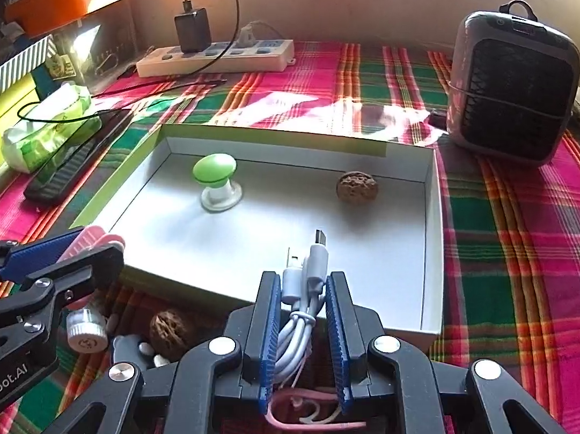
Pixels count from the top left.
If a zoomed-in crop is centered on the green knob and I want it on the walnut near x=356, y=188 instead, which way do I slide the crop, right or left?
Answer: right
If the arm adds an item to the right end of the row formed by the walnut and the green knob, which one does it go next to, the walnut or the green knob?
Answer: the walnut
